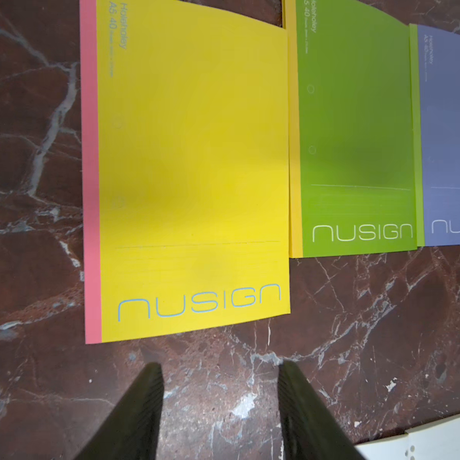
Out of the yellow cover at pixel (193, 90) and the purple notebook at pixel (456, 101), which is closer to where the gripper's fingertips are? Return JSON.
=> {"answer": "yellow cover"}
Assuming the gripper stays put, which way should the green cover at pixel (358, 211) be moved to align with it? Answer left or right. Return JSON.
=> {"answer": "left"}
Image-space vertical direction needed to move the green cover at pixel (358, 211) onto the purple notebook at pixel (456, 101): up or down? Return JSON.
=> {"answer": "up"}
